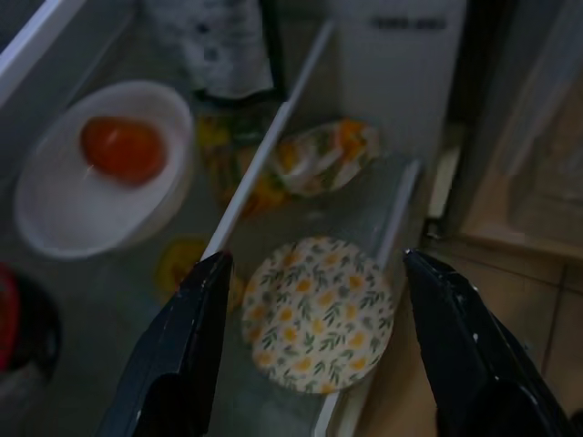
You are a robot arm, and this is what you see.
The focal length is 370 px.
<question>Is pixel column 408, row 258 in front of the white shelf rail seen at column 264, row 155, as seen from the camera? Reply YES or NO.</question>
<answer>YES</answer>
